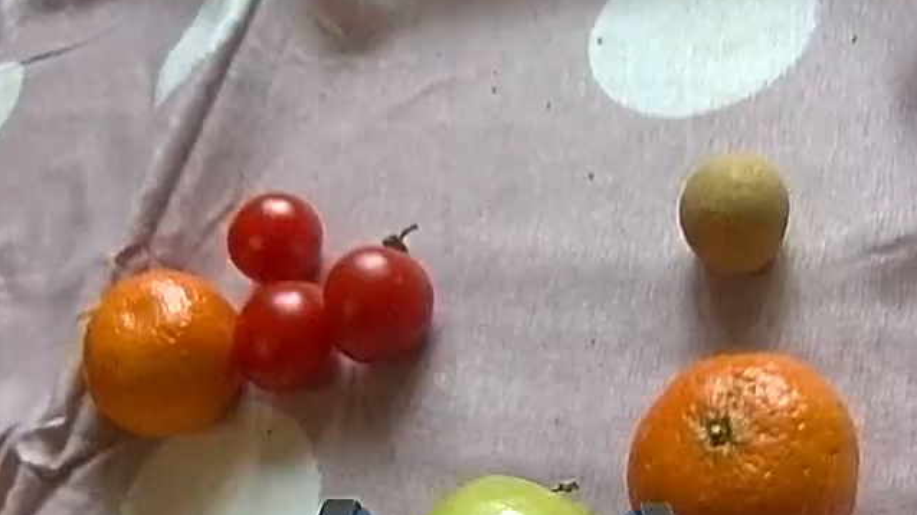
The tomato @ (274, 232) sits 25 centimeters from the camera.
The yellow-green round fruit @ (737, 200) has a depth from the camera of 19 centimeters.
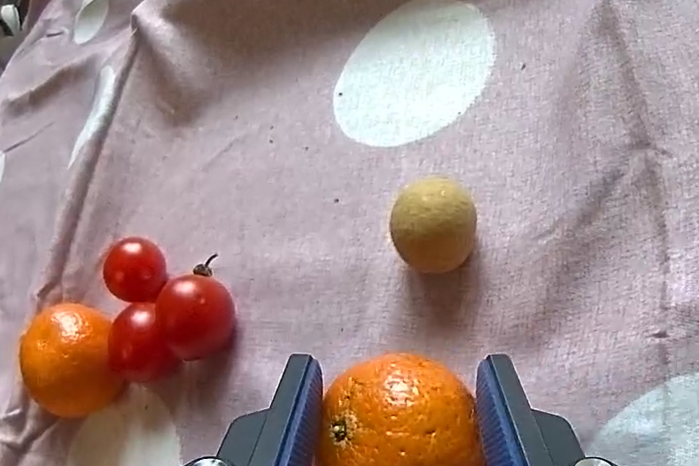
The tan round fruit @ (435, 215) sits 15 centimeters from the camera.
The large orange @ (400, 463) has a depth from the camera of 11 centimeters.
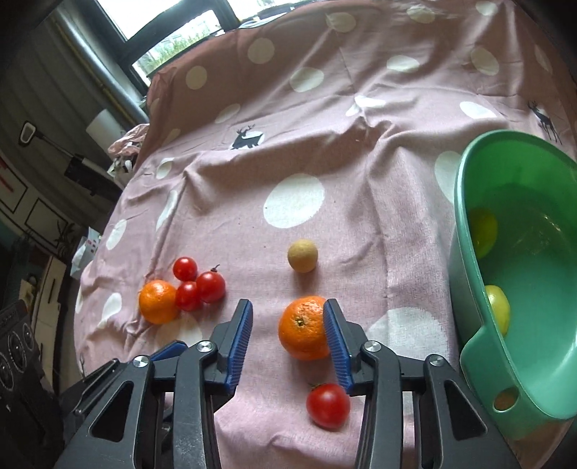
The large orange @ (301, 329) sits 13 centimeters from the camera.
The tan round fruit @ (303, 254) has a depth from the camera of 17 centimeters.
